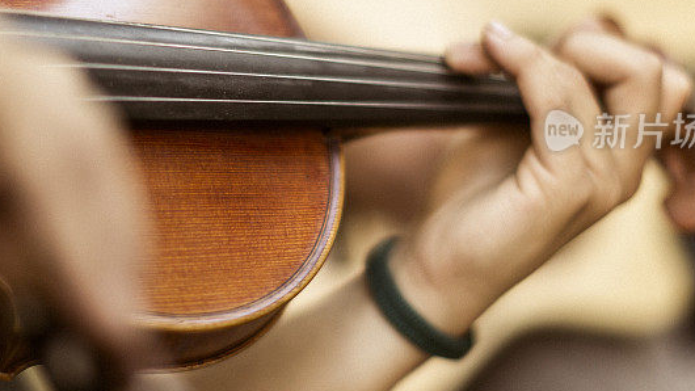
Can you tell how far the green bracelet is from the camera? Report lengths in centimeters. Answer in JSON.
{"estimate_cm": 32.9}
